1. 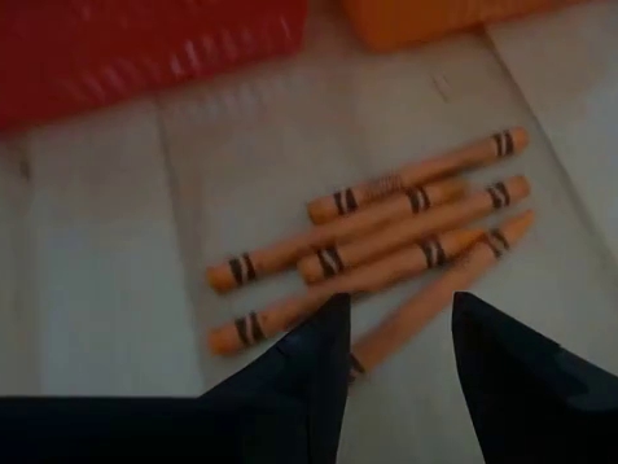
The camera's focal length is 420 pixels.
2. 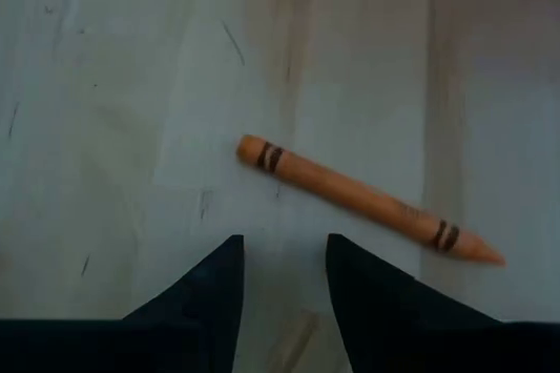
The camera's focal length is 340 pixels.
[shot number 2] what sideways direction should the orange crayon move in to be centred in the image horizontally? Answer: left
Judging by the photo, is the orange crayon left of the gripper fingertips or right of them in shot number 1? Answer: right
